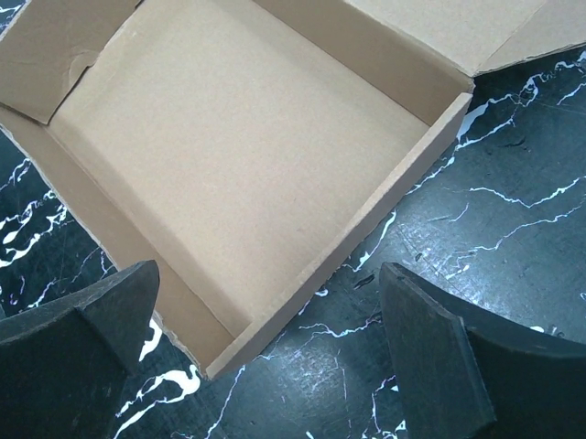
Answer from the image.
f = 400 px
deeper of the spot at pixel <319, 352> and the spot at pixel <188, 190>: the spot at pixel <188, 190>
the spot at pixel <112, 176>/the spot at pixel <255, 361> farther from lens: the spot at pixel <112, 176>
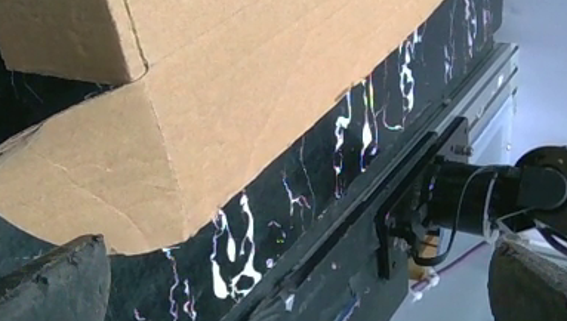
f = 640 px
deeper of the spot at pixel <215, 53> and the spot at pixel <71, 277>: the spot at pixel <215, 53>
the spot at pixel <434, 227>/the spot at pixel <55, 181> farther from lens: the spot at pixel <434, 227>
